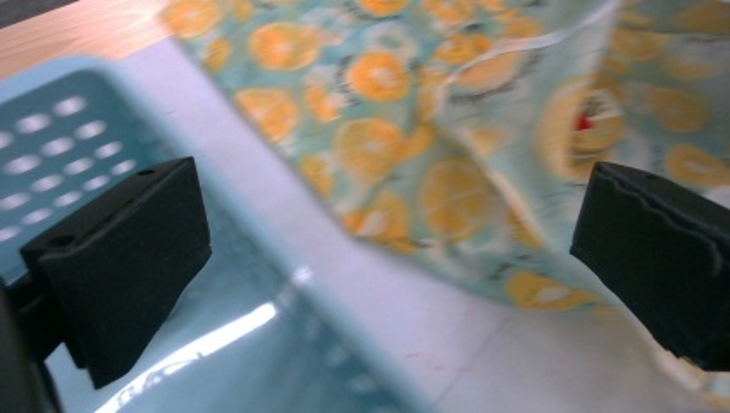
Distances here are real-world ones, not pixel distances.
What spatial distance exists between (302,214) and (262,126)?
0.064 m

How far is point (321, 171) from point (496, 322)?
134mm

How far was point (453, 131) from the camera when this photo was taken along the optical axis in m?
0.193

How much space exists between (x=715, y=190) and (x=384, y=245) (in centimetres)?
24.1

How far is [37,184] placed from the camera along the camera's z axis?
172 mm

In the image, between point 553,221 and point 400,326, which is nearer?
point 553,221

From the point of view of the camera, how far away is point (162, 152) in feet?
0.553

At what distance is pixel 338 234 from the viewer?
0.222 metres

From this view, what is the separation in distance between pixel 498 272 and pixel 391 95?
14.4 centimetres

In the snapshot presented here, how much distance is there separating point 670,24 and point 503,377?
337mm

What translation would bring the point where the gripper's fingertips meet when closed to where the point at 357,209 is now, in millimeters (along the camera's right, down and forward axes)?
(-9, 6, 117)

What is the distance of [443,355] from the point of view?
19.9 cm

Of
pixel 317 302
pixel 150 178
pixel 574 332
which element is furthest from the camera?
pixel 574 332

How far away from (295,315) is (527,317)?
134 millimetres

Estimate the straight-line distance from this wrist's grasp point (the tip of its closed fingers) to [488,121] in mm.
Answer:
105

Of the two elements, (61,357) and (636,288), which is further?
(61,357)

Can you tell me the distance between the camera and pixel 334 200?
224 mm

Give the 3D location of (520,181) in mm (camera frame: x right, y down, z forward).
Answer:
(75, -12, 180)

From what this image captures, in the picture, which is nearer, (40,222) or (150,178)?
(150,178)

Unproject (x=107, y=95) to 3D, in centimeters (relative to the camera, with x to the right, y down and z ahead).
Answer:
(-11.5, -5.0, 16.6)

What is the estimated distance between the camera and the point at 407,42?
0.975 feet

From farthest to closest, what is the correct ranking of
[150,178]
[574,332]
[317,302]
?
1. [574,332]
2. [317,302]
3. [150,178]

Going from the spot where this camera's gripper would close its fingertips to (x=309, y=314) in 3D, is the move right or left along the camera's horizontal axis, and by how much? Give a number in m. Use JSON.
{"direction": "left", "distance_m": 0.026}

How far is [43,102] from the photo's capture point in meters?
0.151

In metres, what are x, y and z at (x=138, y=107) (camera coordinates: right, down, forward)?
(-0.091, -0.040, 0.149)

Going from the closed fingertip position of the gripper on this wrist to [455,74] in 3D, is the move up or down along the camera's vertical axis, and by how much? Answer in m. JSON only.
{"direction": "up", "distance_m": 0.065}

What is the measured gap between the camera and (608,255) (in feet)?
0.258
